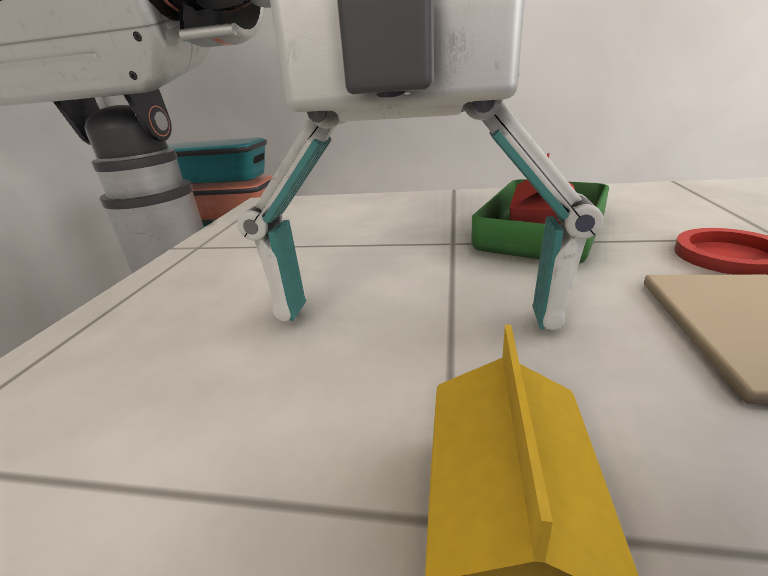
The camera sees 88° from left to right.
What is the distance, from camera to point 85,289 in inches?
45.46

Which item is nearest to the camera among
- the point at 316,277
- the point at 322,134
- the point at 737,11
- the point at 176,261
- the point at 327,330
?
the point at 322,134

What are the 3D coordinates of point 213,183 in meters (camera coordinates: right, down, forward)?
(-0.414, -0.254, 0.971)

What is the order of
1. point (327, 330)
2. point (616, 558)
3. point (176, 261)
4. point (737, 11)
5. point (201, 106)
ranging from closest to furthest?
point (616, 558)
point (327, 330)
point (176, 261)
point (737, 11)
point (201, 106)

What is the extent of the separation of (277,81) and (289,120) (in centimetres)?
10.2

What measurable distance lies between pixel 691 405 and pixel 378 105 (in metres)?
0.19

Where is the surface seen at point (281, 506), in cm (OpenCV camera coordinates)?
(-3.8, 8.1, 14.8)

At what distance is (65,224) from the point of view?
109.5 centimetres

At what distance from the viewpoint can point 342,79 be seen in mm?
164

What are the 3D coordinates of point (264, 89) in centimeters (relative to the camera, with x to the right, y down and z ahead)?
(-33.5, -55.7, 112.2)

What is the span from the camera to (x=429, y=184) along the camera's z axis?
1.18m

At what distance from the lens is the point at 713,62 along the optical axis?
0.94 m

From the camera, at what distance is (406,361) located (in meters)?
0.22

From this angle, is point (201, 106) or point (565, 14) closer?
point (565, 14)

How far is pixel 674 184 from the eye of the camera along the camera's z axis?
45.3 cm

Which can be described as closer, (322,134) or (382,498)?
(382,498)

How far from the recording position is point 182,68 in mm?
629

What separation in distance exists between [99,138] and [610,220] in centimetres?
79.6

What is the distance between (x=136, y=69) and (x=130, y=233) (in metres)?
0.30

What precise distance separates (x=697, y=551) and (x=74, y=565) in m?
0.20

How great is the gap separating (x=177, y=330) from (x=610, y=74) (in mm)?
1137

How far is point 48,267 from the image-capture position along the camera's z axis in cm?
105.0
